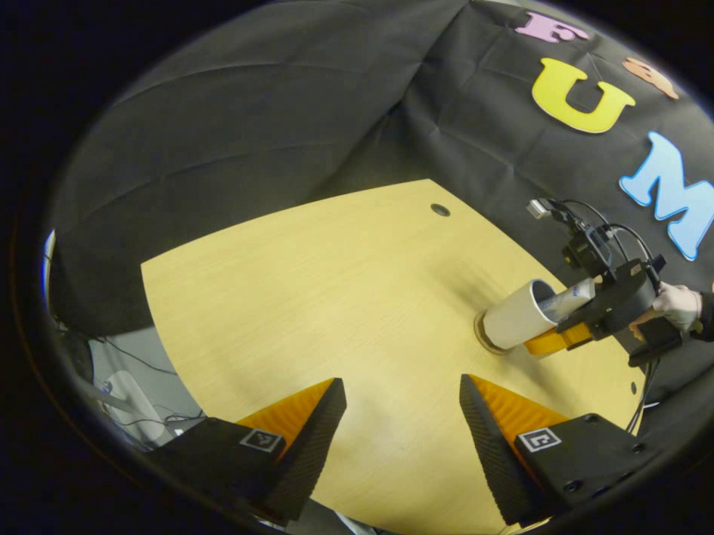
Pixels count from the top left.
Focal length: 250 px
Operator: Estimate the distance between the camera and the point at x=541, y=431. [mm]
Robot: From the look of it, the point at x=541, y=431 is 52mm from the camera.
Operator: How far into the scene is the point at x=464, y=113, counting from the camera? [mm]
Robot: The z-distance from the camera to the point at x=464, y=113 is 679mm.
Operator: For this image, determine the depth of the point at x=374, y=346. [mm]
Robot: Seen from the camera, the point at x=374, y=346 lies at a depth of 310mm.
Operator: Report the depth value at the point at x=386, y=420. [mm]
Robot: The depth of the point at x=386, y=420 is 235mm.
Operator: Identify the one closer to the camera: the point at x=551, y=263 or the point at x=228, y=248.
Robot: The point at x=551, y=263 and the point at x=228, y=248 differ in depth, and the closer of them is the point at x=228, y=248.
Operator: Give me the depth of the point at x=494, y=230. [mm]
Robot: In camera coordinates, the point at x=494, y=230 has a depth of 663mm.
